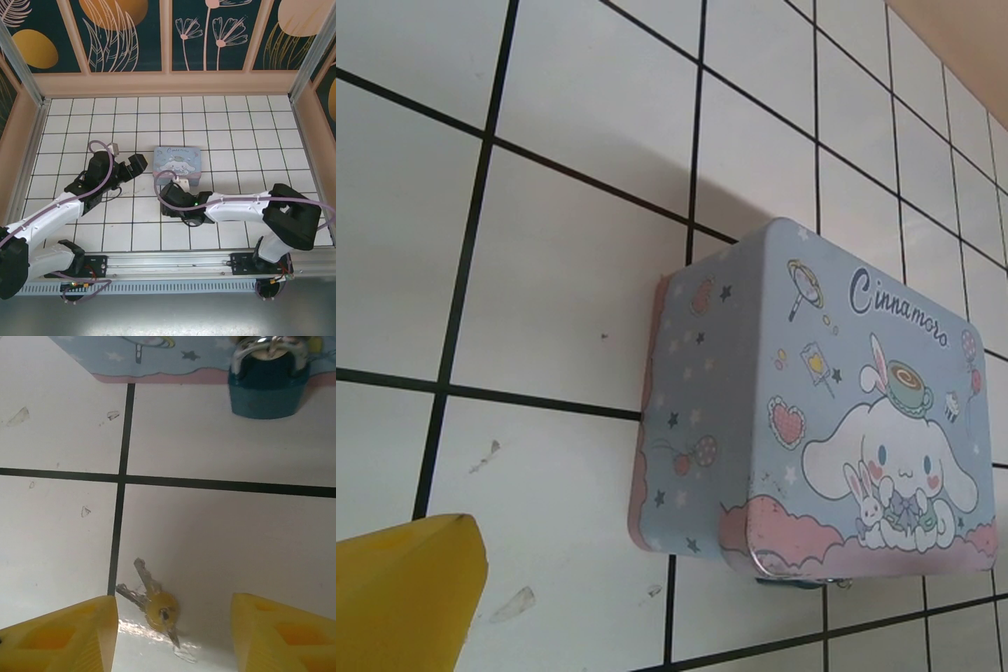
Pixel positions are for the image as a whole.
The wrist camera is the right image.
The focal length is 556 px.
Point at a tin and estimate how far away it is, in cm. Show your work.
Position in the image: (819, 404)
Endpoints: (809, 579), (827, 241)
Size in pixels = sqrt((827 - 809)^2 + (579 - 241)^2) = 338 px
Physical size ≈ 12.7 cm
Distance = focal length * physical size / size in pixels = 556 * 12.7 / 338 = 20.9 cm
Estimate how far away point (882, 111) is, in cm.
44.6
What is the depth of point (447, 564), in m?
0.084
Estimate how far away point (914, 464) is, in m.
0.240
